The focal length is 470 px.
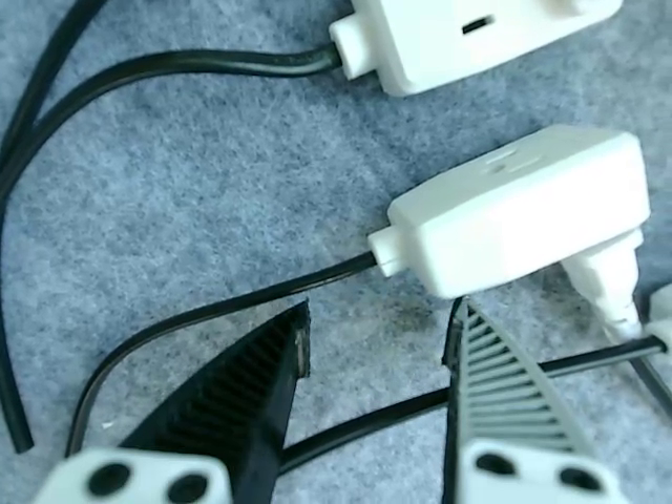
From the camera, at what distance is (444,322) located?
0.131 meters

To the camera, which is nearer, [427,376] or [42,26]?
[42,26]

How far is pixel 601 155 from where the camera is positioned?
9.3cm

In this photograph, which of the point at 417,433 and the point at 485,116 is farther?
the point at 417,433

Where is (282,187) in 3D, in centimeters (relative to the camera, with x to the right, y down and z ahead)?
(-1.3, -1.6, 11.8)

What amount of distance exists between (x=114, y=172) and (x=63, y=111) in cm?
1.9

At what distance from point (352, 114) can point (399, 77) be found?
0.068ft

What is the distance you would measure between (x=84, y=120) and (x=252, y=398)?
2.92 inches

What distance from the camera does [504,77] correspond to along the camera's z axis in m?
0.115

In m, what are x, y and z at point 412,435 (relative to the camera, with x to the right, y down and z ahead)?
(0.022, 0.054, 0.140)

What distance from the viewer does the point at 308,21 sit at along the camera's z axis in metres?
0.108

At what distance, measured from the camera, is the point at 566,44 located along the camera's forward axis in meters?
0.114

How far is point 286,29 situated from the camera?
0.108 m

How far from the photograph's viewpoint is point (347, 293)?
0.127 meters

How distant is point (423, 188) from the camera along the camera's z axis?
0.113 m

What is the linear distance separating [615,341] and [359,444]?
0.076 m

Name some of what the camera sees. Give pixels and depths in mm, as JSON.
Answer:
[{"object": "white socket block", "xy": [525, 225], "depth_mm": 95}]

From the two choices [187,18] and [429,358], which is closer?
[187,18]
